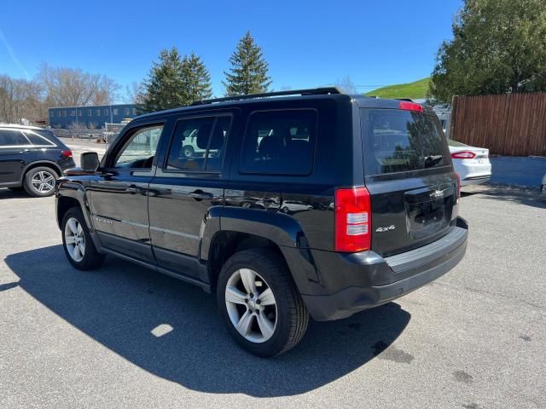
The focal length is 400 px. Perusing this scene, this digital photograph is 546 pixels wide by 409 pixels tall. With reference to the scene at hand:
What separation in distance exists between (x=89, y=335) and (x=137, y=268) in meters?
1.74

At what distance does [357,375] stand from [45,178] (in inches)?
401

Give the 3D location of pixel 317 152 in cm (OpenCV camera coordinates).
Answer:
(29, -33, 262)

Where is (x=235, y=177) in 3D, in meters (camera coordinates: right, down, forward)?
(-0.29, -0.20, 3.07)

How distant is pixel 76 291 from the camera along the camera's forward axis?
14.0ft

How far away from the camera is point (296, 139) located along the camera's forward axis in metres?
2.79

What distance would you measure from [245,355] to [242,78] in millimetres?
48298

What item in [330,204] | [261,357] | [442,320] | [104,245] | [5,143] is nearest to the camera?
[330,204]

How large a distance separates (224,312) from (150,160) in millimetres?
1773

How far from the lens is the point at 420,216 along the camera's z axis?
2912 millimetres

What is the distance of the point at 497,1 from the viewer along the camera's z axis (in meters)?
15.4

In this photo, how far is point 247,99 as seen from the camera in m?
3.26

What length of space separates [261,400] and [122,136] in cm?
307

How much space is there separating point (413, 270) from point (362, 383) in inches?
32.4

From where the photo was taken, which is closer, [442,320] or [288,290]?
[288,290]

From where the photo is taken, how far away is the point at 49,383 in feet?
8.82

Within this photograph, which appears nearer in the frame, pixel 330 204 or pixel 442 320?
pixel 330 204

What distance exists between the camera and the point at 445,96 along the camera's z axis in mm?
18734

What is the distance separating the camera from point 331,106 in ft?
8.68

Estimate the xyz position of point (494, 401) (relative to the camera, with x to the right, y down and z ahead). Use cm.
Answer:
(136, 121, 248)

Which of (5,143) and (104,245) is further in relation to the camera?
(5,143)

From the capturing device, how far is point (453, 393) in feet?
8.41

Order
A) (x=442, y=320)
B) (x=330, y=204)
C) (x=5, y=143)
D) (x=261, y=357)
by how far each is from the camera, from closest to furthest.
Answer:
1. (x=330, y=204)
2. (x=261, y=357)
3. (x=442, y=320)
4. (x=5, y=143)
